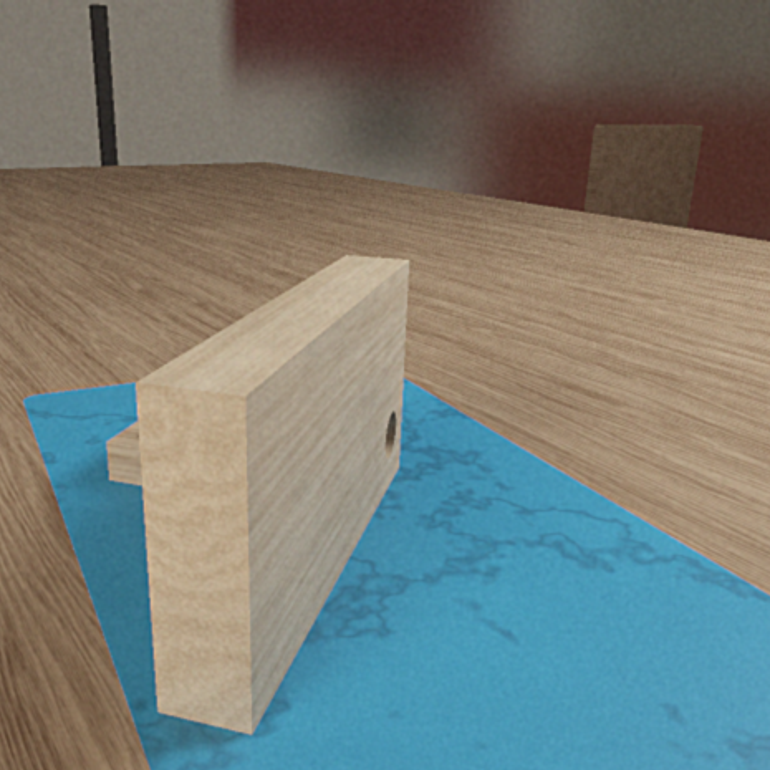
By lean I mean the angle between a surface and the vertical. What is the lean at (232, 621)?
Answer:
0°
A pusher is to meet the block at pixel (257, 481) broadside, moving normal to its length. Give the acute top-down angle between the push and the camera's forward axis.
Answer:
76°
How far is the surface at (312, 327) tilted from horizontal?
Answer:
1°
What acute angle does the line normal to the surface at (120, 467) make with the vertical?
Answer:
90°
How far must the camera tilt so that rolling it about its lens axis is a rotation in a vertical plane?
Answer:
19°
